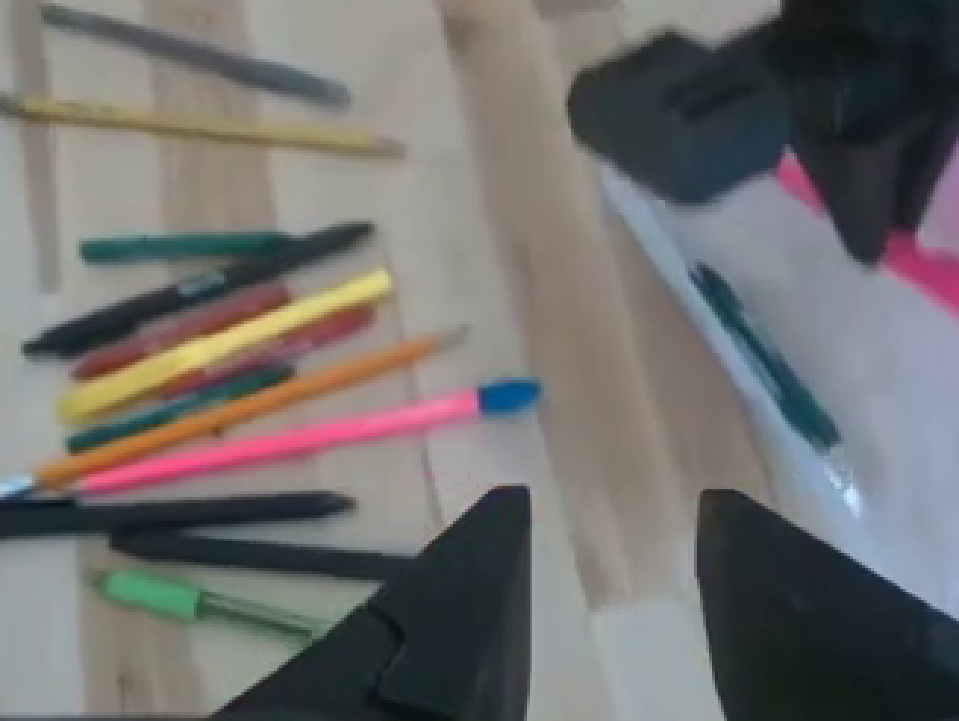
forward reach from the gripper tips to the pink pen at column 501, row 398 ... 238 millimetres
left/right shift for the pink pen at column 501, row 398 ... Left 21 millimetres
